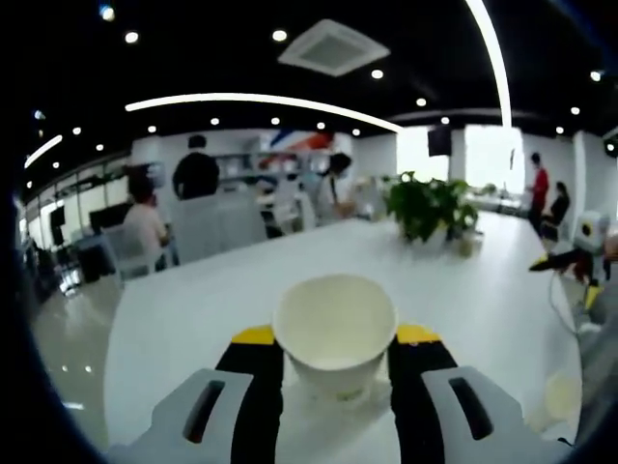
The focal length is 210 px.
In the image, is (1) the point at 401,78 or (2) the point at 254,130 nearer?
(1) the point at 401,78

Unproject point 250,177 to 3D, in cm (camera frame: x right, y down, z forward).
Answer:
(-194.7, -148.6, 467.7)

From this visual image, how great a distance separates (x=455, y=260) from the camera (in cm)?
63.1

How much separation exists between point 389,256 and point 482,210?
110.99 inches

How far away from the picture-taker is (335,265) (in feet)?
2.20

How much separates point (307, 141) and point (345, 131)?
1.60m

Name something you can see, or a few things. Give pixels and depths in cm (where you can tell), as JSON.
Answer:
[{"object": "white paper cup", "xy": [335, 328], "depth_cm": 11.8}, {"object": "pale cup", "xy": [561, 397]}, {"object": "potted plant", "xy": [424, 205], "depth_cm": 62.9}]

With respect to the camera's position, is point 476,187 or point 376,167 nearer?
point 476,187

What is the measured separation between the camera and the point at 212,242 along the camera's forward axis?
0.82m

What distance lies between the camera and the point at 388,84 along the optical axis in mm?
3079

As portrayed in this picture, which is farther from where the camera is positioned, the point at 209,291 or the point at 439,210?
the point at 439,210

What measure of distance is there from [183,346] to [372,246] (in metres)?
0.73

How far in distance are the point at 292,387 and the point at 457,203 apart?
71.5cm

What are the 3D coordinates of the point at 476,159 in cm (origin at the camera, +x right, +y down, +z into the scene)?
(383.2, -204.6, 406.9)

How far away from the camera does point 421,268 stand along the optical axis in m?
0.61

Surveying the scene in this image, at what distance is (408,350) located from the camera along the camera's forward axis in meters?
0.08

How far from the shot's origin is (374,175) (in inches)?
258.36

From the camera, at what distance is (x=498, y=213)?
2.23m
